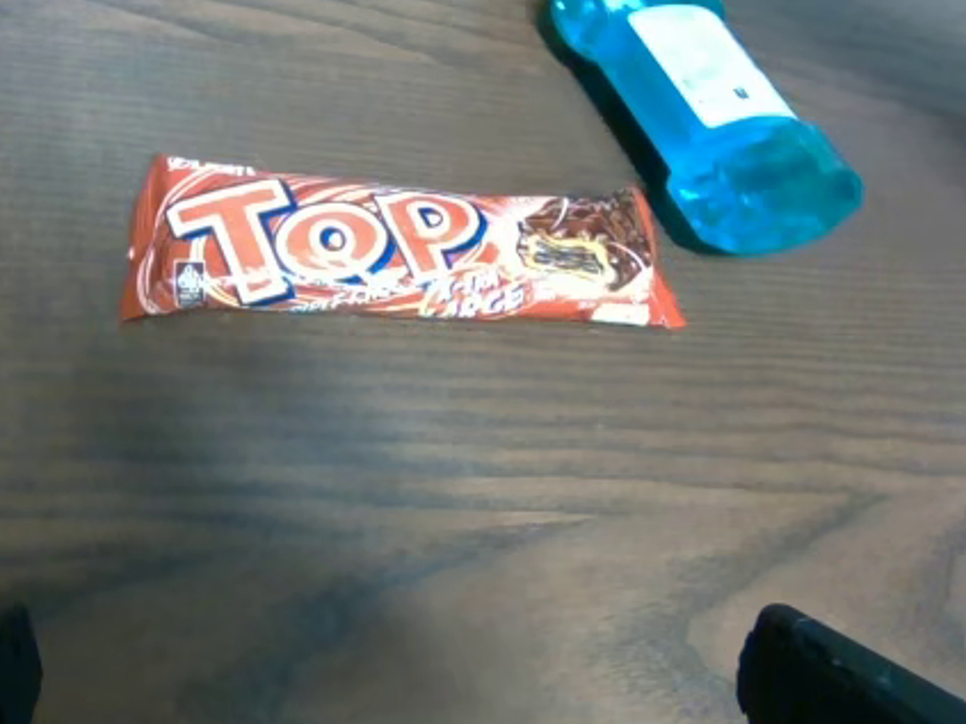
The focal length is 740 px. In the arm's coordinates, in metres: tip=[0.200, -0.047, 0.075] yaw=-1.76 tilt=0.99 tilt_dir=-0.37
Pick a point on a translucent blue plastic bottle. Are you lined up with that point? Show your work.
Translucent blue plastic bottle: at (761, 179)
Spot straight below the gripper: (278, 709)
Error right in the picture ≈ 0.149 m
Error up in the picture ≈ 0.170 m
Picture right, in the arm's axes = (cos(yaw), sin(yaw)) = (cos(-1.76), sin(-1.76)) = (-0.188, -0.982)
Picture up, in the arm's axes = (-sin(yaw), cos(yaw)) = (0.982, -0.188)
Move = error right × picture right + error up × picture up = 0.149 × (-0.188, -0.982) + 0.170 × (0.982, -0.188) = (0.139, -0.178) m
Target = tip + move = (0.200, -0.047) + (0.139, -0.178) = (0.339, -0.225) m
Distance to move = √(0.139² + (-0.178)²) = 0.226 m
Lined up (within 0.02 m)? 0.226 ≥ 0.02, so no
